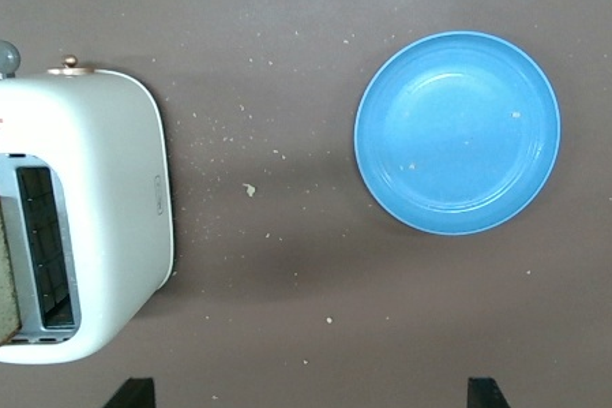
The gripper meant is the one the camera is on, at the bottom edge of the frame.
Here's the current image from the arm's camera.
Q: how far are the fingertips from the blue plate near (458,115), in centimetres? 40.1
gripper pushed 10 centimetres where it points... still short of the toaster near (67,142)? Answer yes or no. yes
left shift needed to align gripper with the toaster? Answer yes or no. yes
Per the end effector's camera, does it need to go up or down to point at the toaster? up
